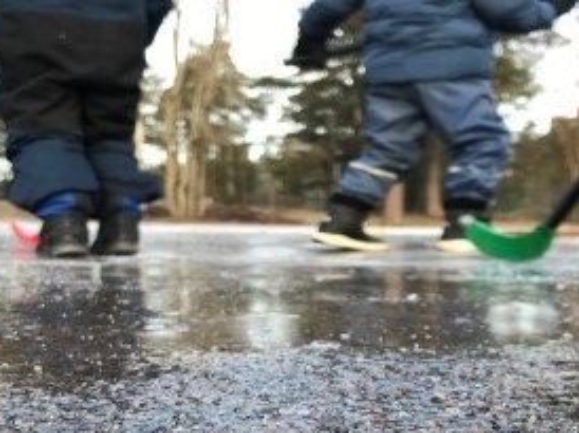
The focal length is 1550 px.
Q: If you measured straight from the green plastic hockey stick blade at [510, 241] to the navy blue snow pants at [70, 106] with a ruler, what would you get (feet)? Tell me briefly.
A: About 2.8 feet apart.
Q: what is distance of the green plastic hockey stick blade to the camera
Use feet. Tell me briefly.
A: 9.7 feet.
